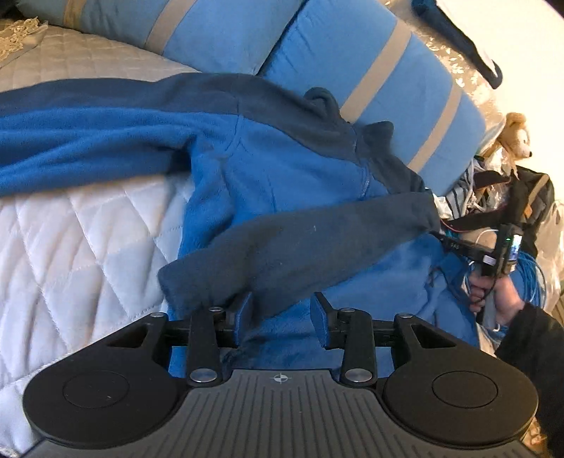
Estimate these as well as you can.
Prompt: Which is at a greater distance from the camera, the surface at 387,129 or the surface at 331,379? Return JSON.
Response: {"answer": "surface at 387,129"}

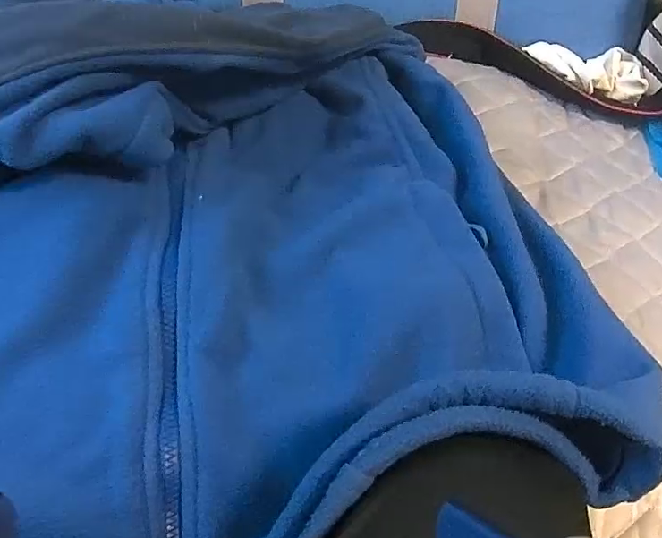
Prompt: Which is at a greater distance from the camera, the surface at 475,154 or the surface at 175,243? Return JSON.
Response: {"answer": "surface at 475,154"}

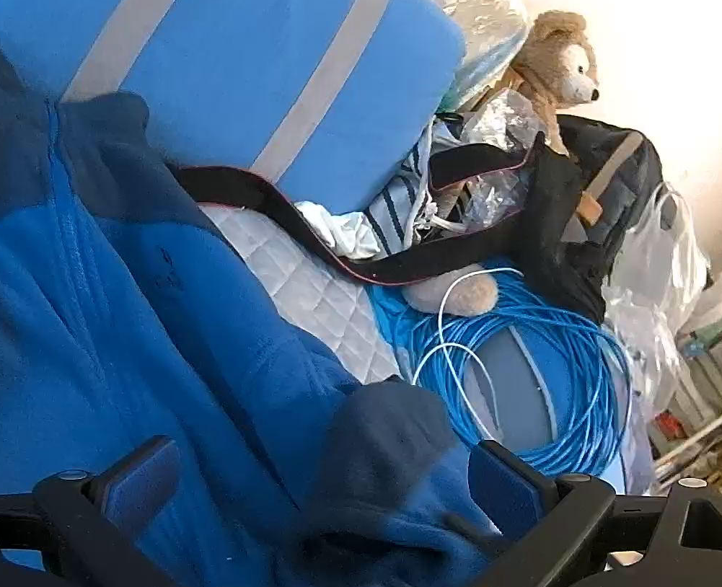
Prompt: Which is at a greater distance from the camera, the surface at 717,404 or the surface at 653,132? Return JSON.
Response: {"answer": "surface at 717,404"}

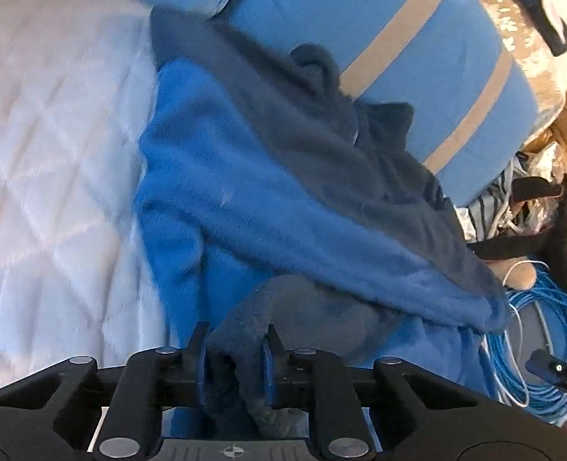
Prompt: Which is at a greater distance from the camera, the surface at 452,99 or the surface at 169,291? Return JSON.
Response: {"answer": "surface at 452,99"}

